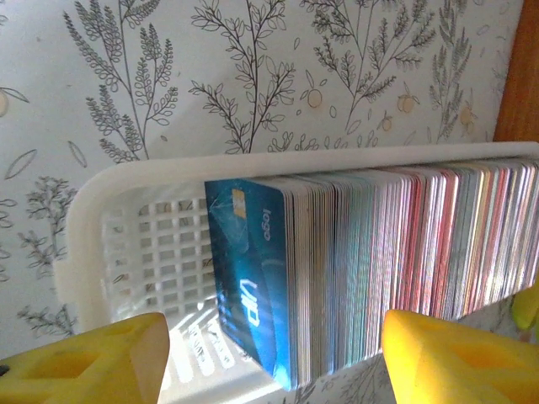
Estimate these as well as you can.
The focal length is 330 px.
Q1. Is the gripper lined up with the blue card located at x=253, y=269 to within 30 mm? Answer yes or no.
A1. yes

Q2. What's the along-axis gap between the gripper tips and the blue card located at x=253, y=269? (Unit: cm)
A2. 3.7

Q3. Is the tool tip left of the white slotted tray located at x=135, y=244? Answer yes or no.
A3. no

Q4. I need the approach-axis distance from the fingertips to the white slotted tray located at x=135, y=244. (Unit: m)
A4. 0.052

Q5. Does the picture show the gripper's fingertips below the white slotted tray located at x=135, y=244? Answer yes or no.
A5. yes

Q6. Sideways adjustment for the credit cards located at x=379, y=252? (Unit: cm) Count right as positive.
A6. 4.3

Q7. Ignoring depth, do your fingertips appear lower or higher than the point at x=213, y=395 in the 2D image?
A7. higher

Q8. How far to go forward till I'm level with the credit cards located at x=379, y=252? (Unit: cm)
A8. 4.3

